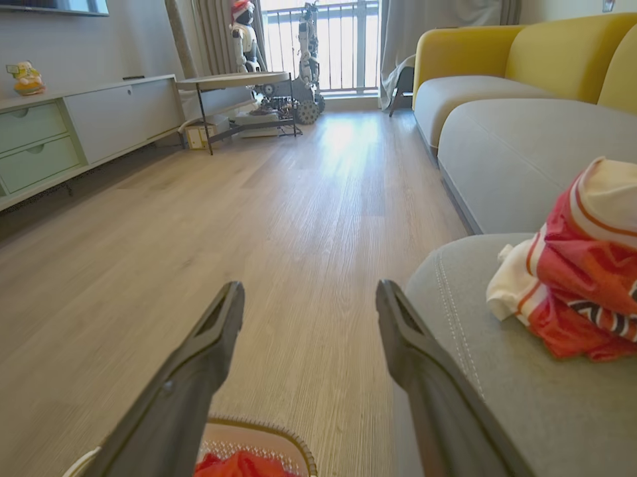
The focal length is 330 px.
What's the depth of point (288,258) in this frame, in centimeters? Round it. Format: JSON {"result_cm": 105}
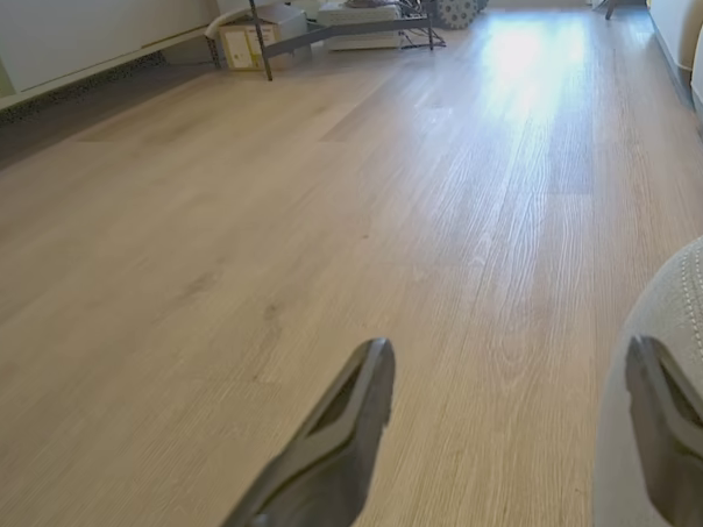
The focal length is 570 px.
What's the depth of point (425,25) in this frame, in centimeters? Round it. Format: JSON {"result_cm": 245}
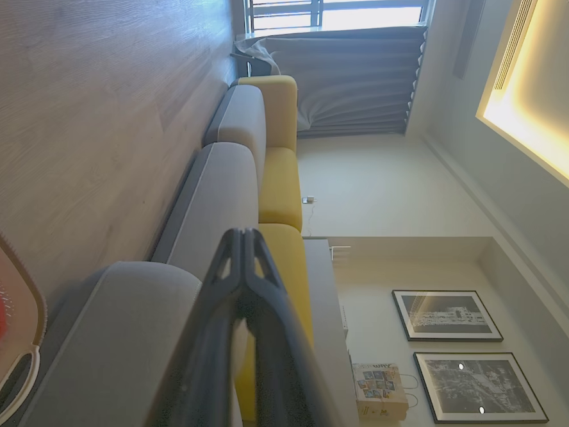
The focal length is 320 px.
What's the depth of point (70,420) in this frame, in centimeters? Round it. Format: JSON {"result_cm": 42}
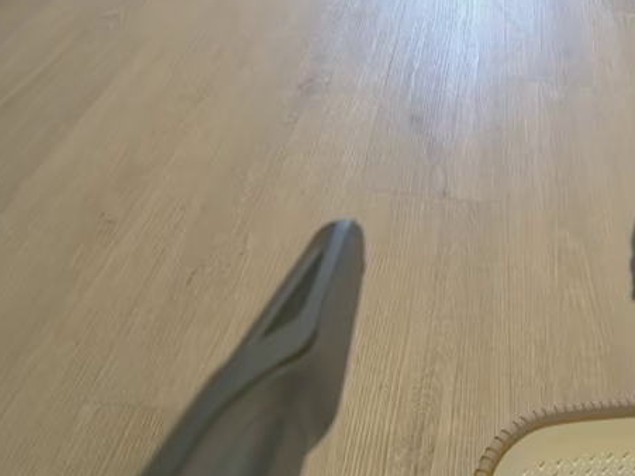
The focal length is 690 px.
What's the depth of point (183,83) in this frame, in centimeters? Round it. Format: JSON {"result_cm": 101}
